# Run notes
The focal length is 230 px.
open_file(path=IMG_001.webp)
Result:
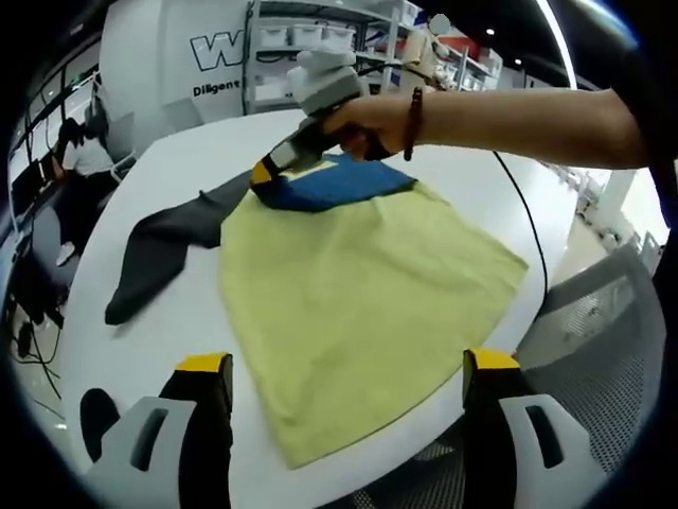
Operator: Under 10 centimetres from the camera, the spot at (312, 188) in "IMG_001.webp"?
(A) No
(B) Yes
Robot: (A)
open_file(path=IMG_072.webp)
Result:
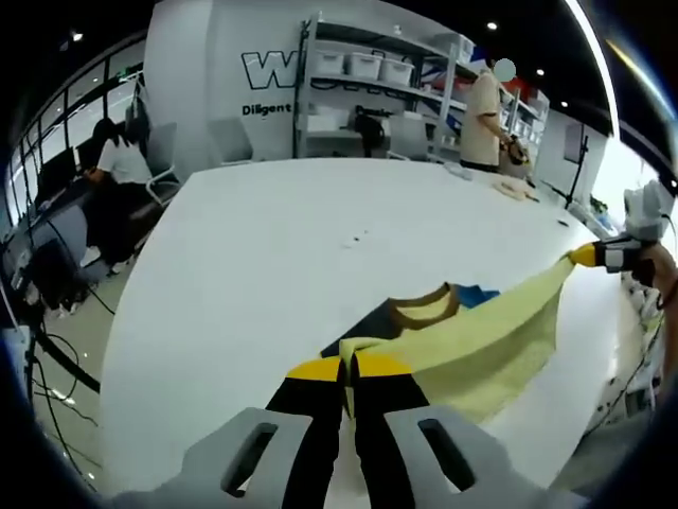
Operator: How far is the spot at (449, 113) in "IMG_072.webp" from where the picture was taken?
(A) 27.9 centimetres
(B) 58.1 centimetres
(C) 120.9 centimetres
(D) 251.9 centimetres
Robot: (D)
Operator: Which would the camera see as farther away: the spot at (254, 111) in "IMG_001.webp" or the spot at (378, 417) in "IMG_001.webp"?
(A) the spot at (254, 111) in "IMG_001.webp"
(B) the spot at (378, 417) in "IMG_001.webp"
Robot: (A)
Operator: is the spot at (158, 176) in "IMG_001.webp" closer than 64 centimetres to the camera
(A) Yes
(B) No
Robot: (A)
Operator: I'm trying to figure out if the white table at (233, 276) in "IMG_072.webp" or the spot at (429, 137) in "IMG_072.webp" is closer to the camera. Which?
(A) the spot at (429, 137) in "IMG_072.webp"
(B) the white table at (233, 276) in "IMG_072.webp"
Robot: (B)
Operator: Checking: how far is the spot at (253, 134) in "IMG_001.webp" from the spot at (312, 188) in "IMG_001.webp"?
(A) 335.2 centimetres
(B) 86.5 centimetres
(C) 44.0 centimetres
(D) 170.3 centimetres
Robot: (C)
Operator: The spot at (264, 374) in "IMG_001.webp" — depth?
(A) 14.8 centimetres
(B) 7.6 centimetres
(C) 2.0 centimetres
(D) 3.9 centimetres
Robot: (A)
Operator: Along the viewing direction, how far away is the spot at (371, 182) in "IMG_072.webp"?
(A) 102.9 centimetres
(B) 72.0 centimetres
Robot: (B)
